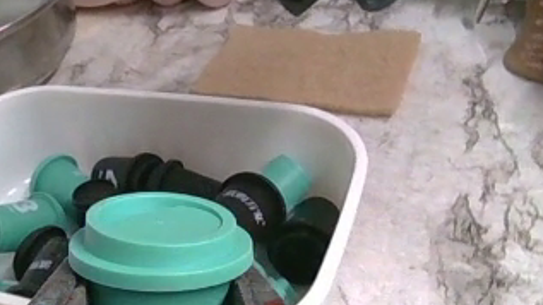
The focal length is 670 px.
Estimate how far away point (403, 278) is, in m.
0.34
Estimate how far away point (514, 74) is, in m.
0.45
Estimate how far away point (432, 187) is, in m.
0.38
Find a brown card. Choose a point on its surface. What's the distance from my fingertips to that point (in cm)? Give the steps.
Where the fingertips would meet: pixel (145, 273), depth ≈ 15.0 cm
Brown card: pixel (352, 74), depth ≈ 47.4 cm
Forward = object depth - fingertip depth = 47.4 - 15.0 = 32.4 cm
Right of the fingertips ≈ 13.2 cm
Down from the fingertips ≈ -10.2 cm
Straight-line distance = sqrt(forward^2 + right^2 + down^2) = sqrt(32.4^2 + 13.2^2 + (-10.2)^2) = 36.4 cm
